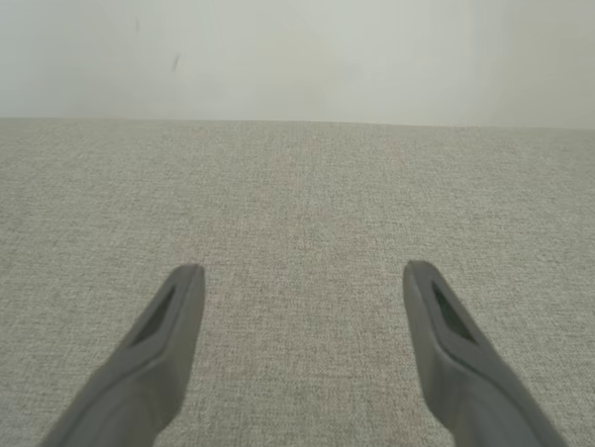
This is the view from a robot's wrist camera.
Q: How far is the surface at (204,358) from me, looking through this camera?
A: around 0.177 m
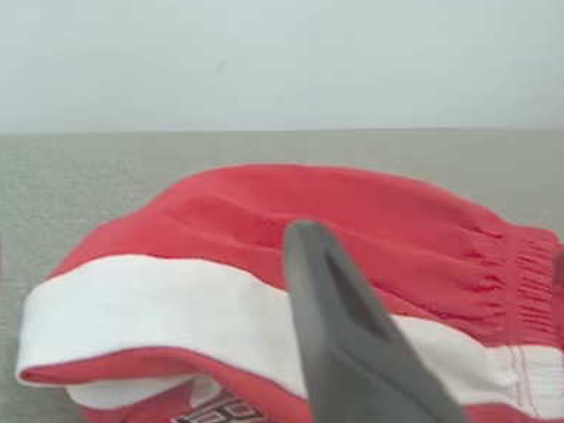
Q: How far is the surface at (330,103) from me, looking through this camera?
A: around 0.728 m
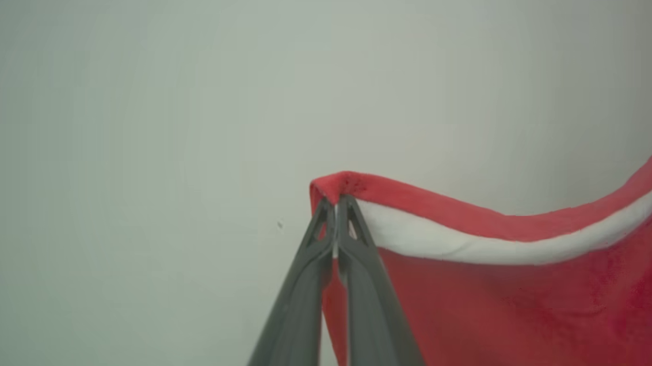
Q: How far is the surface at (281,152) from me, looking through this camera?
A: around 0.378 m
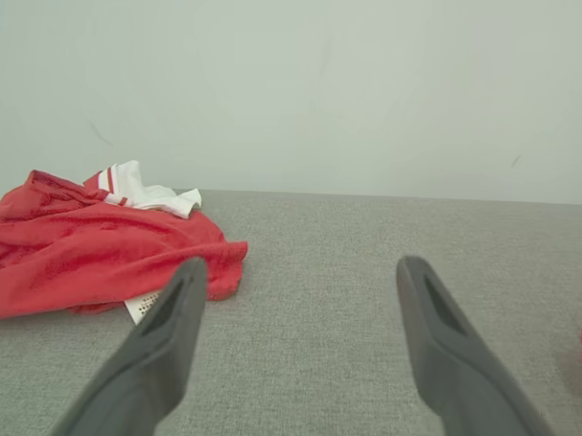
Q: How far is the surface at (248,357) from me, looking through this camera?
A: around 0.271 m
